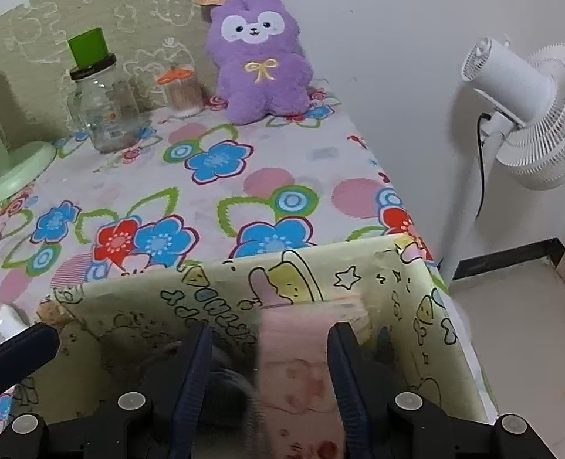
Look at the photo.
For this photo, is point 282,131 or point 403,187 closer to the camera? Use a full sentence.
Checking point 282,131 against point 403,187, the one with less depth is point 282,131.

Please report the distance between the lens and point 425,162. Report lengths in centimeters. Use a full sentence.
The distance between the camera and point 425,162 comes out to 75cm.

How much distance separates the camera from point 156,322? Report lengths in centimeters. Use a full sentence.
From where the picture was taken, point 156,322 is about 18cm away.

